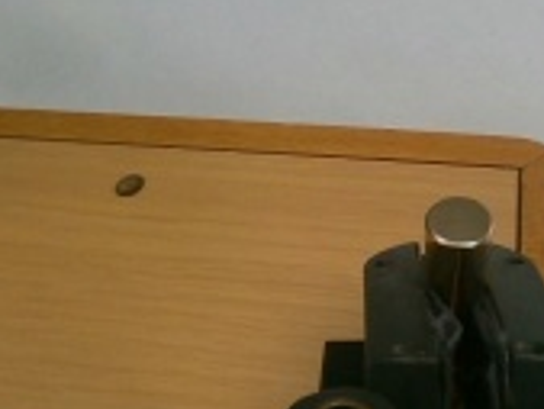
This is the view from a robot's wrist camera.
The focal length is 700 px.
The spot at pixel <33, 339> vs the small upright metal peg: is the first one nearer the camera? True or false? False
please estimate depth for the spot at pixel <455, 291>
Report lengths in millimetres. About 85 millimeters
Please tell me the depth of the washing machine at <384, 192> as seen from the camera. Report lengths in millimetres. Washing machine not found
